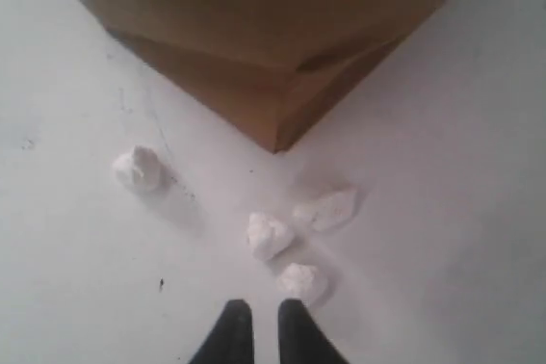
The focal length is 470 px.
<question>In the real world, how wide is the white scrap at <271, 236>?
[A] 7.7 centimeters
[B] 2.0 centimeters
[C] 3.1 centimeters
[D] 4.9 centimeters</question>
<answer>[B]</answer>
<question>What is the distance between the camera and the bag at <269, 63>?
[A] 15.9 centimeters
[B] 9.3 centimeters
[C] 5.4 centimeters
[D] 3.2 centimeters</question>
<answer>[A]</answer>
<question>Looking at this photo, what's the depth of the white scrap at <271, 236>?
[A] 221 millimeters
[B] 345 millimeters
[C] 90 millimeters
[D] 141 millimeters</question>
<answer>[A]</answer>
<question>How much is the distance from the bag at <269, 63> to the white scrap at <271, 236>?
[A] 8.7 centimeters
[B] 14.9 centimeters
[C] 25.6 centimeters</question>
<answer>[A]</answer>
